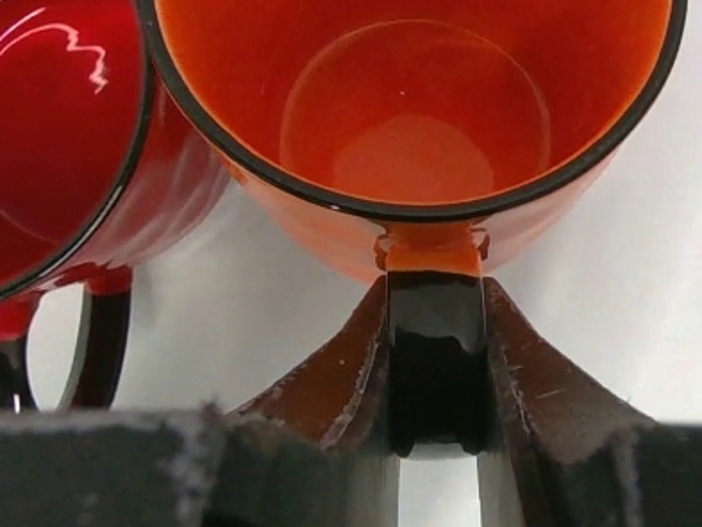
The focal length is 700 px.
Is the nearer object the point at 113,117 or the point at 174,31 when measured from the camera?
the point at 174,31

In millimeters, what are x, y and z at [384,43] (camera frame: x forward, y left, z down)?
(177, -9, -57)

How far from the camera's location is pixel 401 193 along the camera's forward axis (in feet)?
0.56

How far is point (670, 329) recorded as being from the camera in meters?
0.20

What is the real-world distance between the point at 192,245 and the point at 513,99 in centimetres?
10.2

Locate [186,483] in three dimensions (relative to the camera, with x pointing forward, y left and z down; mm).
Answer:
(34, 7, 10)

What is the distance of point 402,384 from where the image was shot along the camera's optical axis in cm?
11.0

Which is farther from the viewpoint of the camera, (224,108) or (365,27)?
(365,27)

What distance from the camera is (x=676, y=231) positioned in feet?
0.66

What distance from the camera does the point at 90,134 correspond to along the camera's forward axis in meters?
0.21

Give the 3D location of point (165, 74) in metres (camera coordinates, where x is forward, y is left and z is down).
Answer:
(0.109, 0.028, -0.029)

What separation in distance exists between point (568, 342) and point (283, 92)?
11.0cm

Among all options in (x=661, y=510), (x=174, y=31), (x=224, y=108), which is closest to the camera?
(x=661, y=510)

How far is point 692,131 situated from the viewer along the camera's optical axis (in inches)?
7.78

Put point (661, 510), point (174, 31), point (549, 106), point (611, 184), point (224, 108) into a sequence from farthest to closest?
1. point (611, 184)
2. point (549, 106)
3. point (224, 108)
4. point (174, 31)
5. point (661, 510)

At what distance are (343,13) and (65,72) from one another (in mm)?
87

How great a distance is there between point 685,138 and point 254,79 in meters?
0.13

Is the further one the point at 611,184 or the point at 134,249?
the point at 611,184

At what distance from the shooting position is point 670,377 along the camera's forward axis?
8.04 inches

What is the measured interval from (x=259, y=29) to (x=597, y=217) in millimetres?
113

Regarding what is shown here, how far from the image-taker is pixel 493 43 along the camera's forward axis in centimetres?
17.1

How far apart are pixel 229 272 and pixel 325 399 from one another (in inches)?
5.14

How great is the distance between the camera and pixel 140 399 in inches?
8.52
